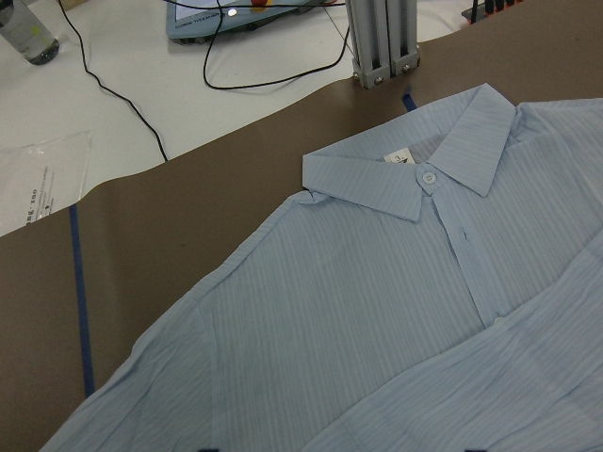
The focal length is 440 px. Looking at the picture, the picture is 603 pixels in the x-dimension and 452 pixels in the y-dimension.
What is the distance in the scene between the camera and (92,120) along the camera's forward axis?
73.0 cm

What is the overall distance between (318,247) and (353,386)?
12.9 cm

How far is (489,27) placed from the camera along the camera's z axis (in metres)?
0.482

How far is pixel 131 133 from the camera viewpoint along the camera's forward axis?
0.695 meters

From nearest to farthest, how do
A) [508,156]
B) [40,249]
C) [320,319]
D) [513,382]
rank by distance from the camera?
[513,382] < [320,319] < [508,156] < [40,249]

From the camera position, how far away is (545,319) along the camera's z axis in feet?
1.124

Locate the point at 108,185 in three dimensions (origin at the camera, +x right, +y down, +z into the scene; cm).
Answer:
(-22.5, -4.5, 50.5)

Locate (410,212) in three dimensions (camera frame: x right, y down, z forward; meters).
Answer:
(0.101, -0.012, 0.410)

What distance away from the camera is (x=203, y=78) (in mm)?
710

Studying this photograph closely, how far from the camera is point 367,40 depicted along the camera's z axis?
0.425 meters

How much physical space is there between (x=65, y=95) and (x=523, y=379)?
2.686 ft

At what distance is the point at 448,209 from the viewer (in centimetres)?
40.1

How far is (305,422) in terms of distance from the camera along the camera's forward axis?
13.89 inches

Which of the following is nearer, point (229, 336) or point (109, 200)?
point (229, 336)

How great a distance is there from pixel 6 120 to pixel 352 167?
0.693 m

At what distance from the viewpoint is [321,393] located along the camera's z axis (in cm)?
36.0

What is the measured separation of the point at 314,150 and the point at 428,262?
0.171m

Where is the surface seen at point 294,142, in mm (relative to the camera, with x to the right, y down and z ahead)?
(-9, -90, 479)

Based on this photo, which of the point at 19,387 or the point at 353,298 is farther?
the point at 19,387

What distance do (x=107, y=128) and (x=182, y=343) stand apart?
45.6 cm

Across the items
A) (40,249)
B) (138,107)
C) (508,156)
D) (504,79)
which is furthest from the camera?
(138,107)

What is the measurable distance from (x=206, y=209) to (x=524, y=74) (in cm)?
35.8

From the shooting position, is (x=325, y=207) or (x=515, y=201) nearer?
(x=515, y=201)
